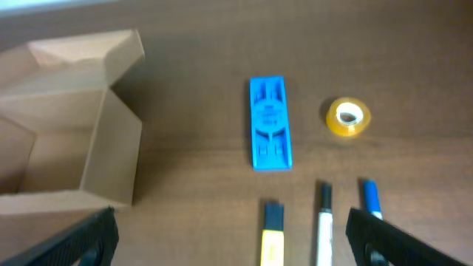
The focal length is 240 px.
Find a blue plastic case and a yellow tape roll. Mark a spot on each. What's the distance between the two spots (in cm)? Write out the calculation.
Blue plastic case: at (271, 147), depth ~ 33.9 cm
Yellow tape roll: at (349, 115), depth ~ 35.1 cm
Gap across the image ~ 12.5 cm
Depth gap = 35.1 - 33.9 = 1.2 cm
Total distance = sqrt(gap across the image**2 + depth gap**2) = sqrt(12.5**2 + 1.2**2) = 12.6 cm
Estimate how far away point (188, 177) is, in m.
0.341
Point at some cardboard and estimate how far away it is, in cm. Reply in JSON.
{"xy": [71, 128], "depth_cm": 39.0}
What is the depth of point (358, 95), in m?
0.368
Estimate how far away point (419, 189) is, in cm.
30.0
